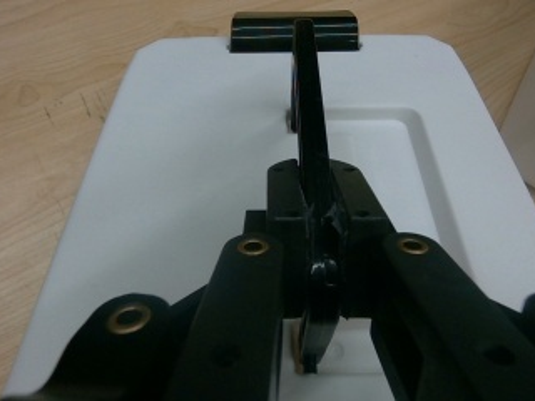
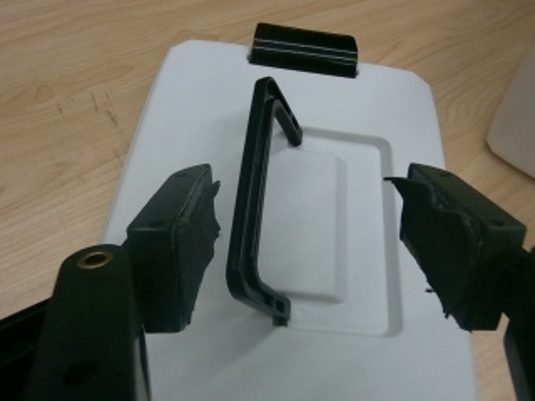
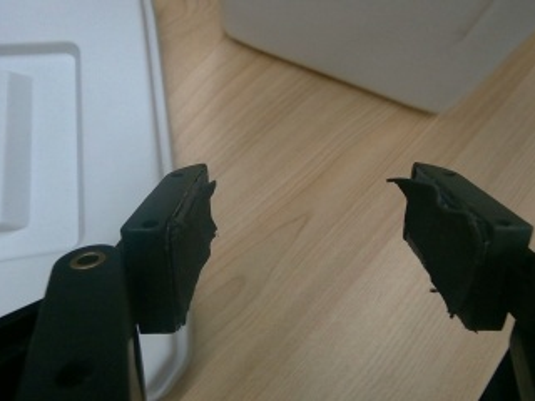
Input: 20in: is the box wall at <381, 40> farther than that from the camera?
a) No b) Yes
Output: a
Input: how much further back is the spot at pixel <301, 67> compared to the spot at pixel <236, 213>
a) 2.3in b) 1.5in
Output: b
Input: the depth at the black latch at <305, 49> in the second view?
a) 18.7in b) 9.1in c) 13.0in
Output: b
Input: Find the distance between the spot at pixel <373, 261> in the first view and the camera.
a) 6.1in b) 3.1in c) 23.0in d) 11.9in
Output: b
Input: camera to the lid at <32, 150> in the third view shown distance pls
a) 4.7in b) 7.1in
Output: b
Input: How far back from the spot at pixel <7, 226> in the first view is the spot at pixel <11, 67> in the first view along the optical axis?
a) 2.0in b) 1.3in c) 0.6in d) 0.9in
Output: b
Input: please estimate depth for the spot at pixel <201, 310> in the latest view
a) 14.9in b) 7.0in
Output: b
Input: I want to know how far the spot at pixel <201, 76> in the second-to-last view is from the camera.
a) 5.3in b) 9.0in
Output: b
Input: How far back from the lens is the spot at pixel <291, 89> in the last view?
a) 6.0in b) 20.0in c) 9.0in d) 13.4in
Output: c
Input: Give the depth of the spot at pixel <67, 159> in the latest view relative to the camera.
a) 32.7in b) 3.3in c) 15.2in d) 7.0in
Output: d
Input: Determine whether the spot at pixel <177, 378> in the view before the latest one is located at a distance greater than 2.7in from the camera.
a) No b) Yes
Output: b
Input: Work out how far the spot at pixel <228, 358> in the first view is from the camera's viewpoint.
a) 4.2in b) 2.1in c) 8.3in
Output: b
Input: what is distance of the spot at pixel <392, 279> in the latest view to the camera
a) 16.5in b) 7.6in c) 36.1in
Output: b
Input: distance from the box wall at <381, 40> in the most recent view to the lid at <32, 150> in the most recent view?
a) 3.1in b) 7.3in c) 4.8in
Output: b
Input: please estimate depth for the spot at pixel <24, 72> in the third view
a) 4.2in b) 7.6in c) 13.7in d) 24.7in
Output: b
